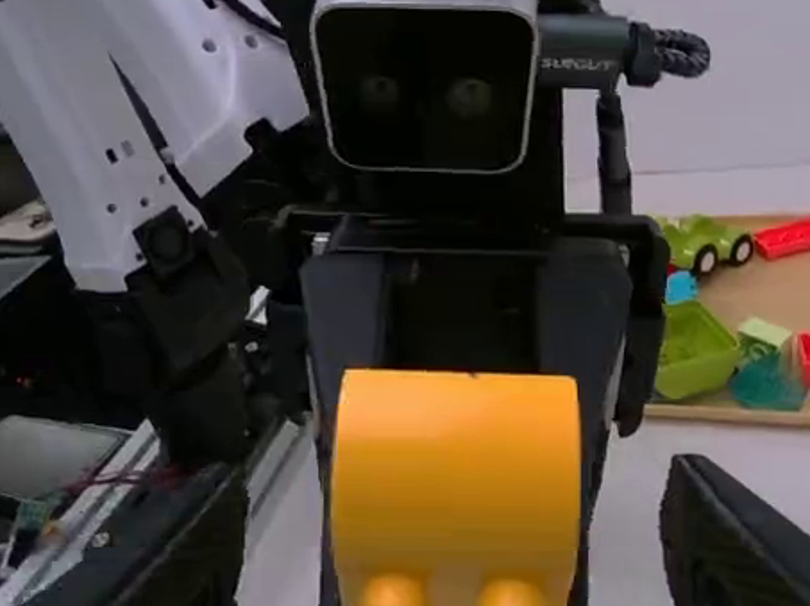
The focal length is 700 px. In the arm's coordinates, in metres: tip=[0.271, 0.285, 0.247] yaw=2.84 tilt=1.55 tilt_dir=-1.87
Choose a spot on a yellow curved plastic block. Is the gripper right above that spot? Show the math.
Yellow curved plastic block: pixel (456, 474)
Spot straight below the gripper: (459, 497)
Gap right in the image ≈ 0.001 m
Gap up in the image ≈ -0.006 m (measured parallel to the ground, though from here the point appears above the landing spot)
Image right, in the arm's axes = (cos(yaw), sin(yaw)) = (cos(2.84), sin(2.84)) = (-0.955, 0.297)
Image up, in the arm's axes = (-sin(yaw), cos(yaw)) = (-0.297, -0.955)
Move = gap right * image right + gap up * image up = 0.001 * (-0.955, 0.297) + (-0.006) * (-0.297, -0.955) = (0.001, 0.006) m
Goal = tip + move = (0.271, 0.285) + (0.001, 0.006) = (0.272, 0.291) m
Distance to move = sqrt(0.001^2 + 0.006^2) = 0.006 m
Lined up (within 0.02 m)? 0.006 < 0.02, so yes
